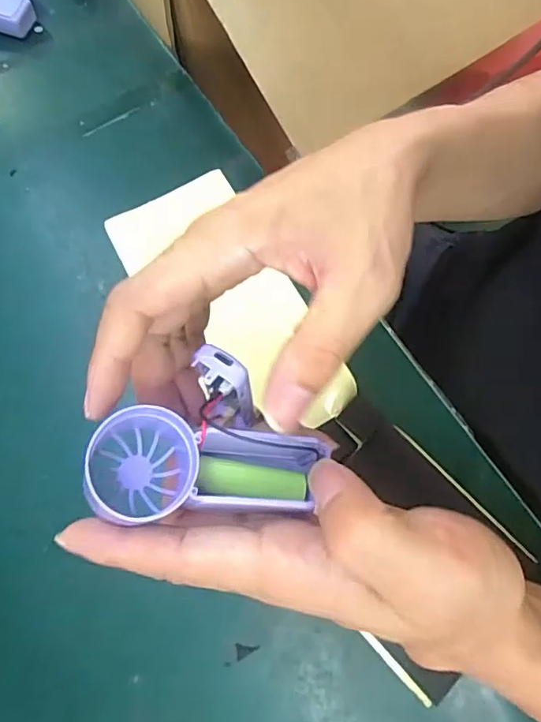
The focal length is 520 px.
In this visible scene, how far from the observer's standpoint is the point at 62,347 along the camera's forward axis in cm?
39.7

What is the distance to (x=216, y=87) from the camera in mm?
493

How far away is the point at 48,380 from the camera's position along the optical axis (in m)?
0.391

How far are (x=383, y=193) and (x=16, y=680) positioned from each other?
346 millimetres

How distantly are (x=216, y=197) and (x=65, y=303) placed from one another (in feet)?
0.480

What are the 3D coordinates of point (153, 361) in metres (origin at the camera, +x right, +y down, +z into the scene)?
(-0.049, -0.002, 0.223)

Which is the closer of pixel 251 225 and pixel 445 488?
pixel 251 225

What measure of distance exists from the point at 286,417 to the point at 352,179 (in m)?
0.095

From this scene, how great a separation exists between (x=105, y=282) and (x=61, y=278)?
0.117 ft

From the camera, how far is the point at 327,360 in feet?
0.613

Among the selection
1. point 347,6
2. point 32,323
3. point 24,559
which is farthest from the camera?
point 347,6

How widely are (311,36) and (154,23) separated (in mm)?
157

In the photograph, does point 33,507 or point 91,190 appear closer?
point 33,507

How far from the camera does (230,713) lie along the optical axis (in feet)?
1.157

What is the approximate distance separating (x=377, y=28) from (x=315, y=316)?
426mm

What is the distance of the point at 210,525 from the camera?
0.207m

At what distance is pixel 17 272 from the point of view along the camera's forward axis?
408 millimetres

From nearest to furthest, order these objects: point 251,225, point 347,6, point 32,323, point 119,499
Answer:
1. point 251,225
2. point 119,499
3. point 32,323
4. point 347,6

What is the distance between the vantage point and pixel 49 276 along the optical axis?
40.7 centimetres

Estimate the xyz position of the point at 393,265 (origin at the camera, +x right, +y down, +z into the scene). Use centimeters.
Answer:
(4.5, -3.6, 18.7)

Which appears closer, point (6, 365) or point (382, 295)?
point (382, 295)

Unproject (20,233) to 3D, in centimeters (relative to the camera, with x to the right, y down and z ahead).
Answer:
(-20.4, -10.7, 41.4)

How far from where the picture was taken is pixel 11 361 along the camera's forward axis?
393mm
